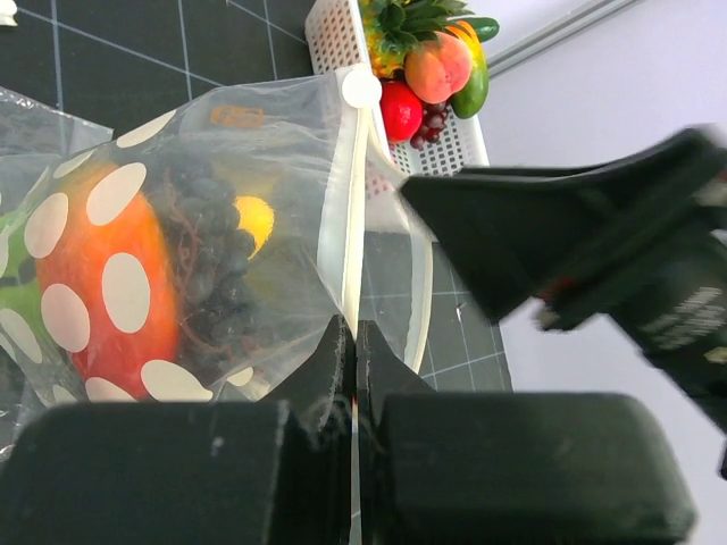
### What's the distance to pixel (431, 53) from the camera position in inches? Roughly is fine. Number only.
20

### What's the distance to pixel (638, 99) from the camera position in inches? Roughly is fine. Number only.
28

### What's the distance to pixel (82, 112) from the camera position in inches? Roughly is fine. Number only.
13

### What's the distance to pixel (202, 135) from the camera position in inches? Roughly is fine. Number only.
7

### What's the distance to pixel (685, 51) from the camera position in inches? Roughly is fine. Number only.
26

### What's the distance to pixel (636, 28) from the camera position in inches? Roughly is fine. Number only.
28

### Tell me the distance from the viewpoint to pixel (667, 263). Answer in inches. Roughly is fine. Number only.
7

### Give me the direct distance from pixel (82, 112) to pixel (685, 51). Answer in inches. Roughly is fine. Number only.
32

